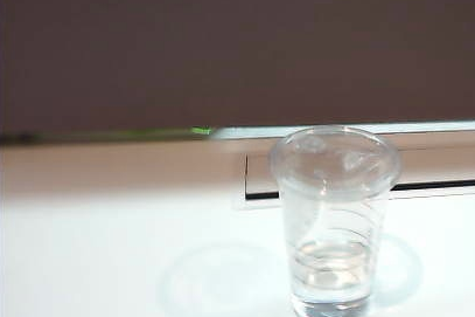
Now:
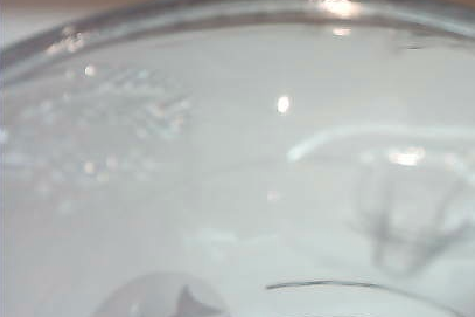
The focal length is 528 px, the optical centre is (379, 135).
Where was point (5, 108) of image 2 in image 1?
out of view
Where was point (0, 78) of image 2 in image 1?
out of view
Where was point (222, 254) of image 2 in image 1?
out of view
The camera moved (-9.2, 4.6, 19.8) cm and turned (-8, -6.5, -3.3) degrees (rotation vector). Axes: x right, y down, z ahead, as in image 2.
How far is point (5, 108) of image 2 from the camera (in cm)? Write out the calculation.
In image 1: out of view, so can't triangulate
Estimated depth ≈ 30.3 cm
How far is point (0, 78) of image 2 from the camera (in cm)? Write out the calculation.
In image 1: out of view, so can't triangulate
Estimated depth ≈ 32.0 cm
